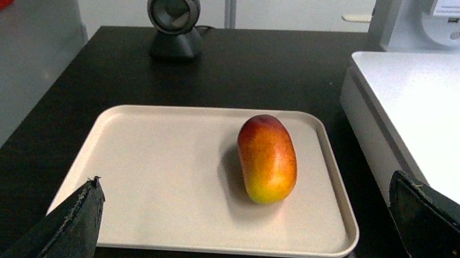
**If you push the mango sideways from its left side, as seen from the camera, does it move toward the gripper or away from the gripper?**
away from the gripper

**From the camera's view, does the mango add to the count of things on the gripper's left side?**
no

